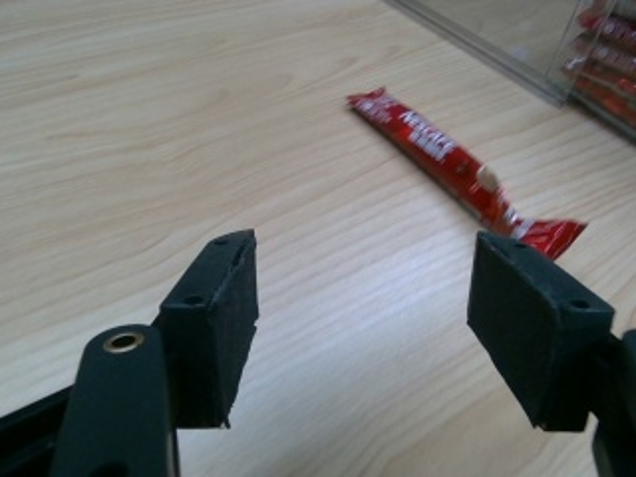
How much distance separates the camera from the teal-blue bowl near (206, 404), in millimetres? Not in view
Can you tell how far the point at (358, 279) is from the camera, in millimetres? 173
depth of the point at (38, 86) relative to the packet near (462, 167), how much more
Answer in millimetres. 58
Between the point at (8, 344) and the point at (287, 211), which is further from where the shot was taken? point at (287, 211)
